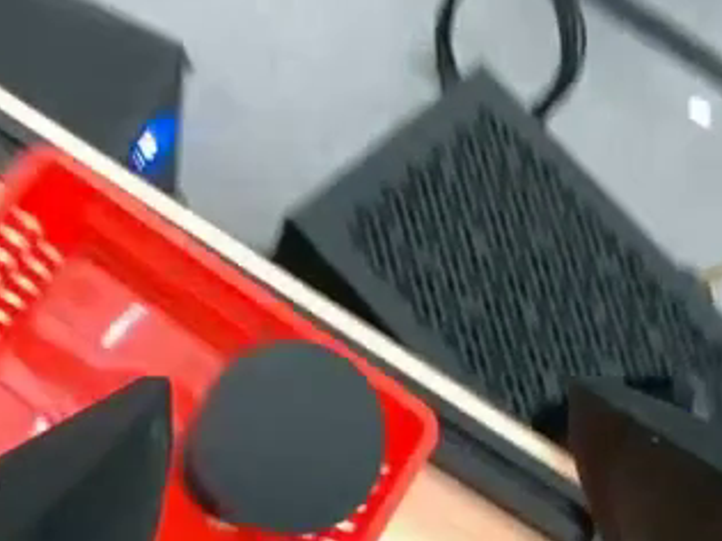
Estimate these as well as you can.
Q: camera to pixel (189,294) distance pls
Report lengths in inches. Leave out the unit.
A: 9.5
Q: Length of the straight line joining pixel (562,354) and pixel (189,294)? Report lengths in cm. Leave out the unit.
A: 43.2
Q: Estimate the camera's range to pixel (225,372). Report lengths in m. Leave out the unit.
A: 0.173
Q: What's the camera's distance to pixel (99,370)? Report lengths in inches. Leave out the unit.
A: 10.0
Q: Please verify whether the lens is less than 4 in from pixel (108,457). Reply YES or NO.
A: YES.
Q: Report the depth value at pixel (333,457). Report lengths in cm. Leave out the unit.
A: 17.2
